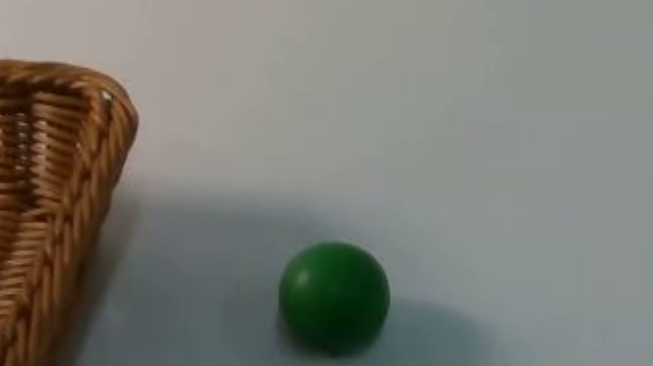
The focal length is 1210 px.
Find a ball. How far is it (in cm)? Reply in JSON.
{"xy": [337, 297], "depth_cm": 46.5}
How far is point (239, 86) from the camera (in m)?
0.605
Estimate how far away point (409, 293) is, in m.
0.510
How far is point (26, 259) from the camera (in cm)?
49.5
